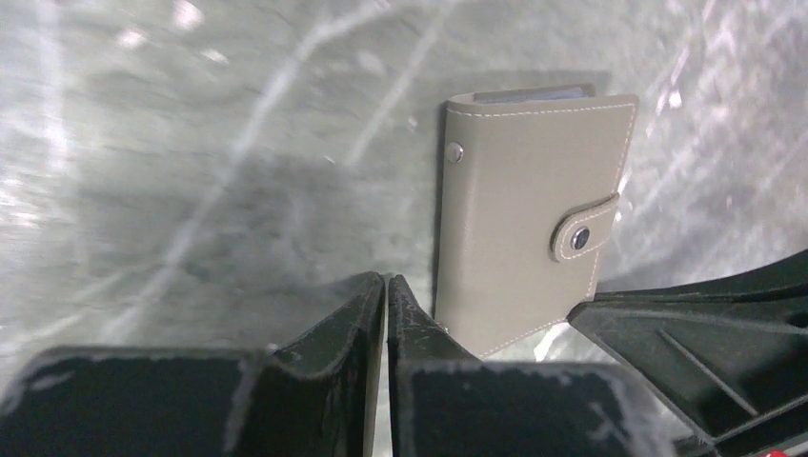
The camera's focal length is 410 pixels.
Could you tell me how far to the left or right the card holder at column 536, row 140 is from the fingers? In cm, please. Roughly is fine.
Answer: From here, 5 cm right.
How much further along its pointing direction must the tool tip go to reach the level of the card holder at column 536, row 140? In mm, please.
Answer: Looks like 27 mm.
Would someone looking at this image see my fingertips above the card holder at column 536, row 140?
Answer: No.
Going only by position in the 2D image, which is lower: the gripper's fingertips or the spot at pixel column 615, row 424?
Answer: In the 2D image, the spot at pixel column 615, row 424 appears lower than the gripper's fingertips.
